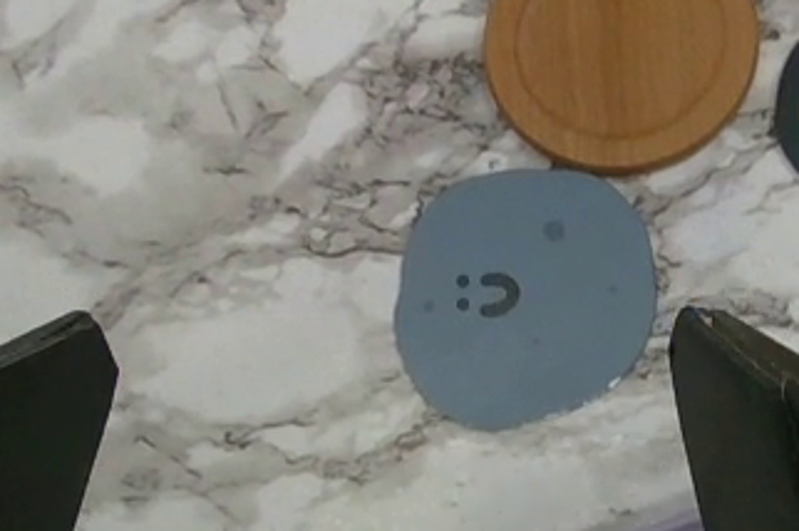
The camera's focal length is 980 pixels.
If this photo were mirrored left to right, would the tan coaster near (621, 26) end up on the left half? Yes
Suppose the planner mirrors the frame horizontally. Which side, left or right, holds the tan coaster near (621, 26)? Left
